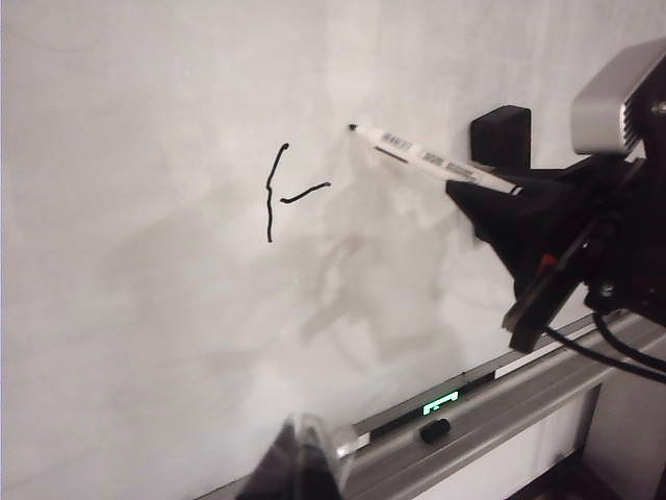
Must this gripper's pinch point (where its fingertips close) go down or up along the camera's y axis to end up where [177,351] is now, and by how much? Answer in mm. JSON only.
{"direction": "down", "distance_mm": 33}

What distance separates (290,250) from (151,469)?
0.197 m

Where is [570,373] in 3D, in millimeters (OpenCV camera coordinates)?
(301, 160, 624)

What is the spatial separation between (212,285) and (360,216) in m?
0.129

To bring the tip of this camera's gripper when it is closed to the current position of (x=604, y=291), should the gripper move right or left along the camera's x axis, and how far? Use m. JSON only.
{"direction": "right", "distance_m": 0.139}

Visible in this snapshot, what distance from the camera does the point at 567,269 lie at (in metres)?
0.236

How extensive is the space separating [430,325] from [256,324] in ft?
0.665

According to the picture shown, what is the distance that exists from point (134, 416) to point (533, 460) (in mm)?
1339

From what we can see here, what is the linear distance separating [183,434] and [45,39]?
0.919 ft

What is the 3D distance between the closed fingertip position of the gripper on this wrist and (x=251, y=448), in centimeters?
35.1

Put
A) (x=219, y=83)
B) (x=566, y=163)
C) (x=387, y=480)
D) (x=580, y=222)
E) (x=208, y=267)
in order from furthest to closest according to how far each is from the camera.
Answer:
1. (x=566, y=163)
2. (x=387, y=480)
3. (x=208, y=267)
4. (x=219, y=83)
5. (x=580, y=222)

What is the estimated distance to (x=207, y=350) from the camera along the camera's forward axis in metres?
0.347

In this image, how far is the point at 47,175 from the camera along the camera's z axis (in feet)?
0.824

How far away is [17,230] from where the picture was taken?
25.3 centimetres

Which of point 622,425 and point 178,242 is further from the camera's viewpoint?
point 622,425

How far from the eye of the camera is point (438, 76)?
375 millimetres

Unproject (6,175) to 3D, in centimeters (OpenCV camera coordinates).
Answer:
(-17.1, -3.9, 24.1)

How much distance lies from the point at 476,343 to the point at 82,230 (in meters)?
0.431

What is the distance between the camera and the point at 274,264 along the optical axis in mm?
352

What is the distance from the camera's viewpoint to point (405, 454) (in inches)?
19.58

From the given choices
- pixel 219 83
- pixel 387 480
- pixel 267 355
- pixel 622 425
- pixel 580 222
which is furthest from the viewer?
pixel 622 425

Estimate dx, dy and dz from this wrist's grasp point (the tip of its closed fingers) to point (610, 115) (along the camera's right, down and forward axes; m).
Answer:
(0.117, -0.093, 0.096)

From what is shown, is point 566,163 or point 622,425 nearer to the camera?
point 566,163

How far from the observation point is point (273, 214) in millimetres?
336

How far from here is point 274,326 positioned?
374mm

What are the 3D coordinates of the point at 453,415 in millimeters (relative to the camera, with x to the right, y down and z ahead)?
(128, 189, 547)
